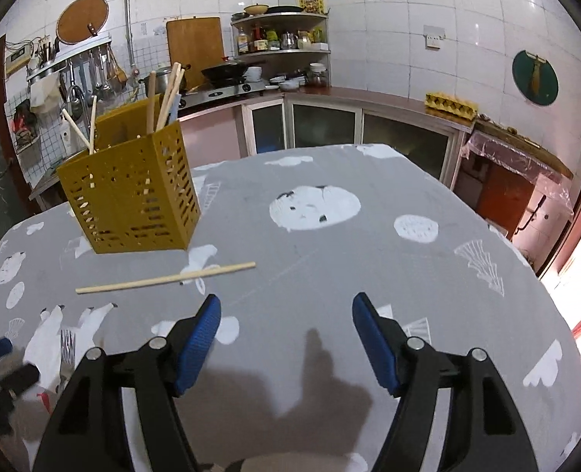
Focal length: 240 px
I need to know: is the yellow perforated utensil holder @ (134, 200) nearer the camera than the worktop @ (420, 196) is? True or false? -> true
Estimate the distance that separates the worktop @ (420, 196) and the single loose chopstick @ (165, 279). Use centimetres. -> roughly 34.4cm
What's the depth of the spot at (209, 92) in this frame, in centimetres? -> It's roughly 105.8cm from the lens.
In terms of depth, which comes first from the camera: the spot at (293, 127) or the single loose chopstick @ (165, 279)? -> The single loose chopstick @ (165, 279), by the look of it.
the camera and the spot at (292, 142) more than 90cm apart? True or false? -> true
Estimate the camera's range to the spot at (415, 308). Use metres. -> Looks like 0.175m.
